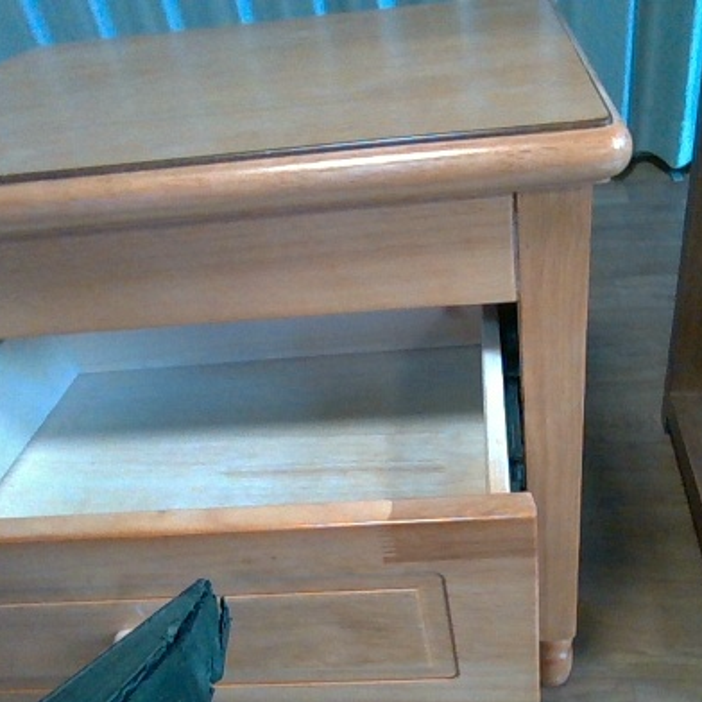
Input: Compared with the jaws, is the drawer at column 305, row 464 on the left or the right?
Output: left
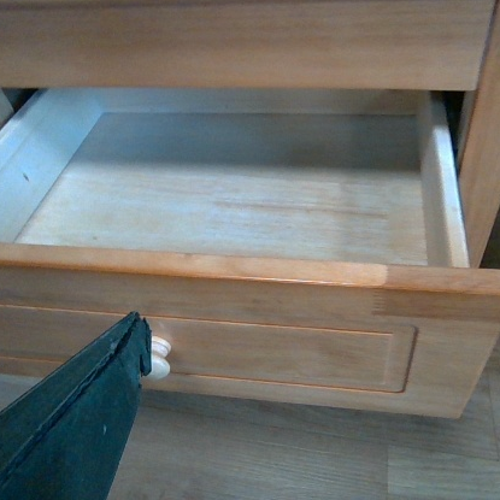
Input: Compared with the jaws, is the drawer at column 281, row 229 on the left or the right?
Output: left
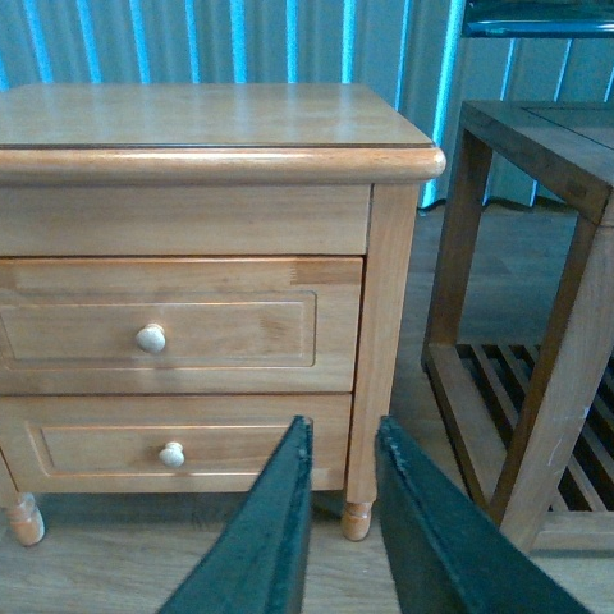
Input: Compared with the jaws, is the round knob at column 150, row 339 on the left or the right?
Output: left
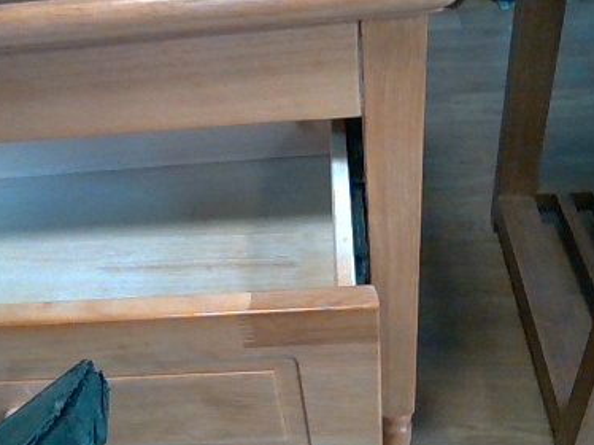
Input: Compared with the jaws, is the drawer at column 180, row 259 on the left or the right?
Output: left
